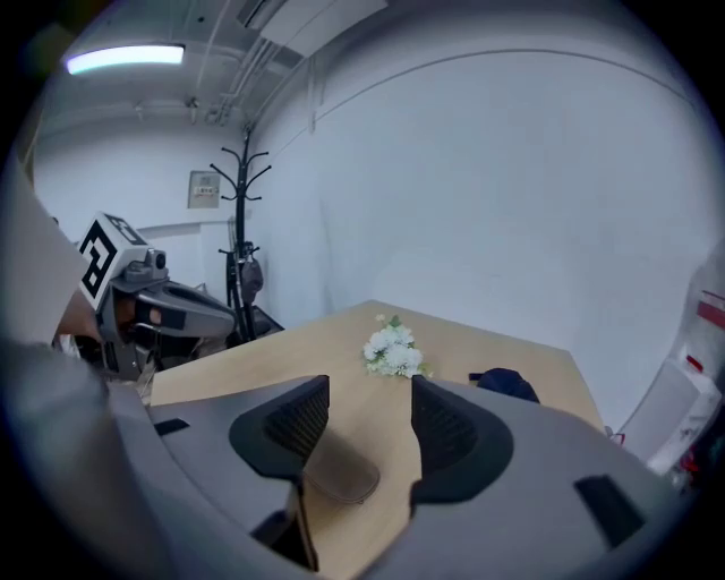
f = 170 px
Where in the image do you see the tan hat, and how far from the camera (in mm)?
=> This photo doesn't show any tan hat.
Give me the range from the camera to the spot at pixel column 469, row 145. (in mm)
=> ~599 millimeters
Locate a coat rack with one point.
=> column 240, row 209
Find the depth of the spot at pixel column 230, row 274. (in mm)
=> ~907 millimeters
